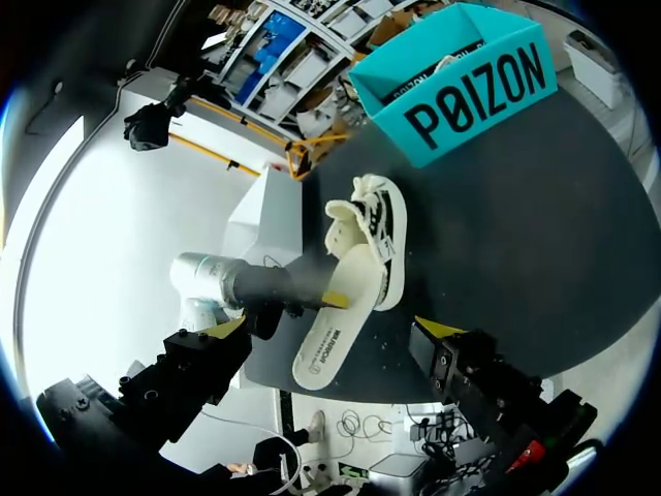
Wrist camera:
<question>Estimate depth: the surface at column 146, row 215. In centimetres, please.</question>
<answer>124.4 centimetres.</answer>
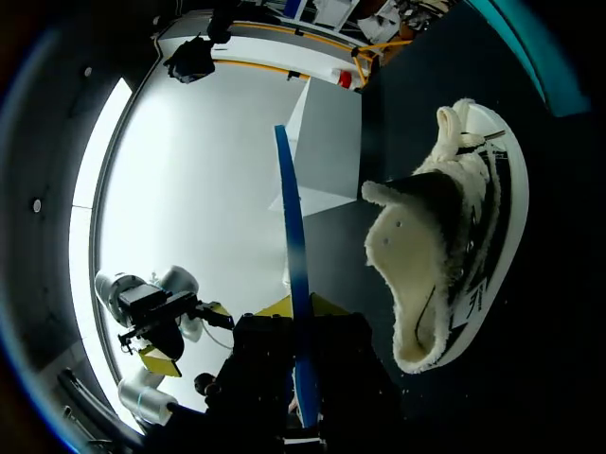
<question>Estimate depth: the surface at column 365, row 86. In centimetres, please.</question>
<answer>41.0 centimetres.</answer>
